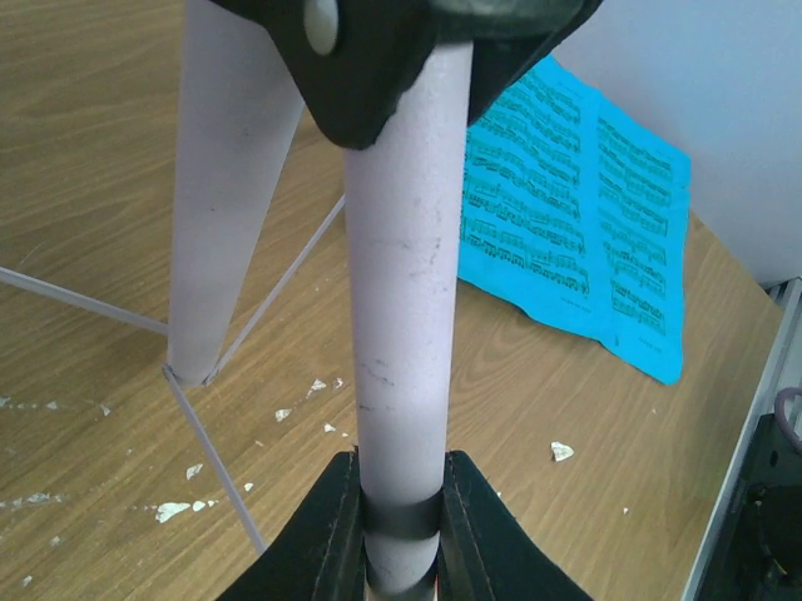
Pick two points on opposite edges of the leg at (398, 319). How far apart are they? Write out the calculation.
Physical size ≈ 1.3 cm
Edges: (353, 317), (453, 323)
Size in pixels = √((453 − 353)² + (323 − 317)²) = 100 px
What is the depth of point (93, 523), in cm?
20.7
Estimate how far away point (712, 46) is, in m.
0.469
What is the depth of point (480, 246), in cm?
34.5
